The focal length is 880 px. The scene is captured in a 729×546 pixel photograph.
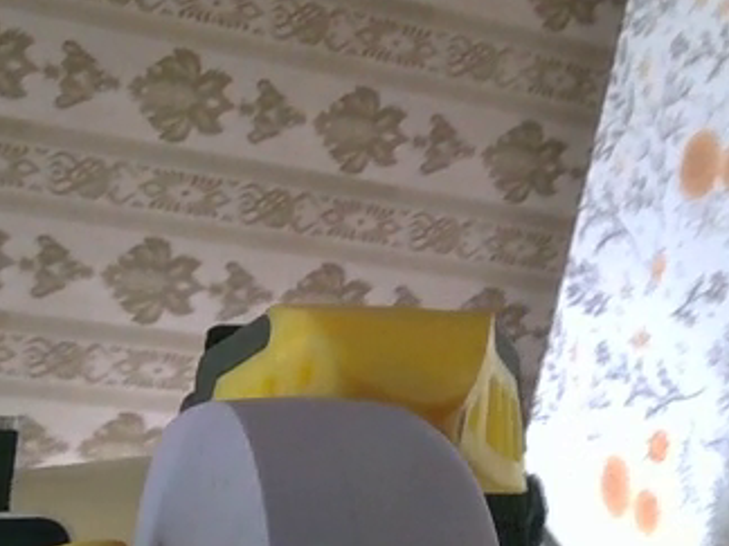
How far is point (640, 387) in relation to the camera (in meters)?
0.521

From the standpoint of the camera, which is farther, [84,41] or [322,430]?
[84,41]

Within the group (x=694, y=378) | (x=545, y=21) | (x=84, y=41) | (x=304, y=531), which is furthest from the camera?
(x=545, y=21)

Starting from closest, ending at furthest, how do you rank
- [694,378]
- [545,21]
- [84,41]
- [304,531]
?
[304,531] < [694,378] < [84,41] < [545,21]

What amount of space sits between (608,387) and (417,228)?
0.716ft

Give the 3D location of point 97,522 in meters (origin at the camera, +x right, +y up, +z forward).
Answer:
(-0.052, -0.049, 0.182)

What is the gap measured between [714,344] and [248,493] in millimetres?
419

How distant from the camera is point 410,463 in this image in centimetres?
8.2

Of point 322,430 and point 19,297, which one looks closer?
point 322,430

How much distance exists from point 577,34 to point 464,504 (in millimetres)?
662

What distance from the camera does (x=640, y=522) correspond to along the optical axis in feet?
1.637

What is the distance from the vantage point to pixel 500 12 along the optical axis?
2.212ft

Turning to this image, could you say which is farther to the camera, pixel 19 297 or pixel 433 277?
pixel 433 277

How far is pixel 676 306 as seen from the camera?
49.2 centimetres

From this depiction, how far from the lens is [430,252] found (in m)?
0.715

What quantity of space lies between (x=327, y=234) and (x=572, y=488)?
0.879ft

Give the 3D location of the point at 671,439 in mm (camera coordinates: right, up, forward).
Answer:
(171, -93, 478)

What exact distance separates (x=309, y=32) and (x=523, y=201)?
0.714 ft

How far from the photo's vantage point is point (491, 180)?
708 millimetres

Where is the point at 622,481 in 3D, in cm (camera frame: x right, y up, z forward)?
(15.7, -12.7, 52.5)

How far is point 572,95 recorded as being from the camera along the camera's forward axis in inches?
27.55

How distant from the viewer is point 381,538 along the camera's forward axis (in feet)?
0.252

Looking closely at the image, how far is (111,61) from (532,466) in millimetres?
427
